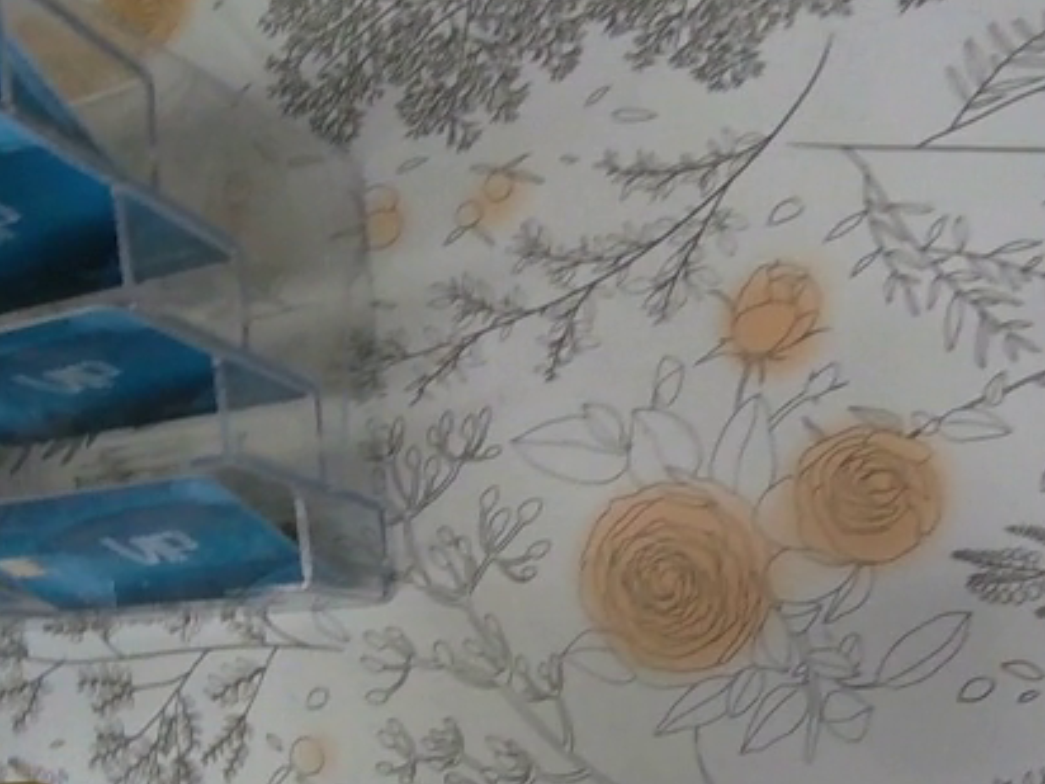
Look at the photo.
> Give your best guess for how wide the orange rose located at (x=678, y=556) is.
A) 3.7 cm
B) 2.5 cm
A) 3.7 cm
